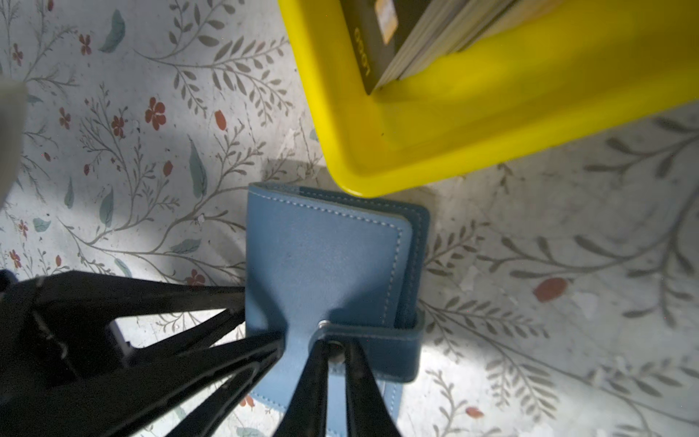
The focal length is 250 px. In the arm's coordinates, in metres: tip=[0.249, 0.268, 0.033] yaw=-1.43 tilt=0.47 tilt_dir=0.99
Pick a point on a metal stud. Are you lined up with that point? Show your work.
Metal stud: pixel (323, 324)
Going straight down, the gripper lands at: (340, 354)
Offset right in the picture ≈ -0.009 m
Offset up in the picture ≈ 0.007 m
Picture right, in the arm's axes = (cos(yaw), sin(yaw)) = (cos(-1.43), sin(-1.43)) = (0.140, -0.990)
Picture up, in the arm's axes = (-sin(yaw), cos(yaw)) = (0.990, 0.140)
Move = offset right × picture right + offset up × picture up = -0.009 × (0.140, -0.990) + 0.007 × (0.990, 0.140) = (0.006, 0.010) m
Target = tip + move = (0.249, 0.268) + (0.006, 0.010) = (0.255, 0.278) m
Length of the move = √(0.006² + 0.010²) = 0.012 m
Lined up (within 0.02 m)? 0.012 < 0.02, so yes
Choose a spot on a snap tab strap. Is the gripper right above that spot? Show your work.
Snap tab strap: pixel (381, 350)
Going straight down, the gripper lands at: (340, 354)
Offset right in the picture ≈ 0.016 m
Offset up in the picture ≈ 0.004 m
Picture right, in the arm's axes = (cos(yaw), sin(yaw)) = (cos(-1.43), sin(-1.43)) = (0.140, -0.990)
Picture up, in the arm's axes = (-sin(yaw), cos(yaw)) = (0.990, 0.140)
Move = offset right × picture right + offset up × picture up = 0.016 × (0.140, -0.990) + 0.004 × (0.990, 0.140) = (0.006, -0.015) m
Target = tip + move = (0.249, 0.268) + (0.006, -0.015) = (0.255, 0.253) m
Length of the move = √(0.006² + (-0.015)²) = 0.016 m
Lined up (within 0.02 m)? 0.016 < 0.02, so yes
